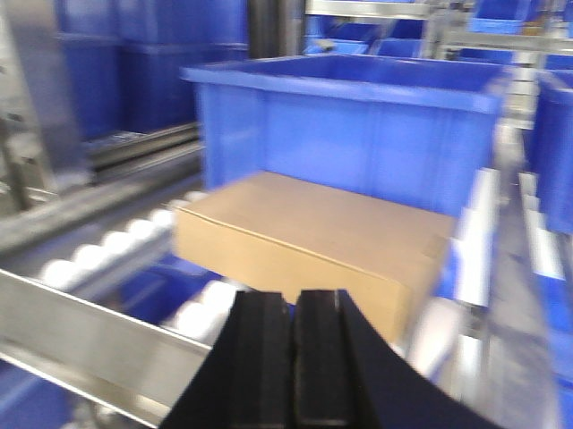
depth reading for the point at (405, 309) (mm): 326
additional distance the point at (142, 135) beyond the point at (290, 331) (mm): 736
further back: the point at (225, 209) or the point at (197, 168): point at (197, 168)
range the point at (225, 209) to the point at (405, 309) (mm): 192
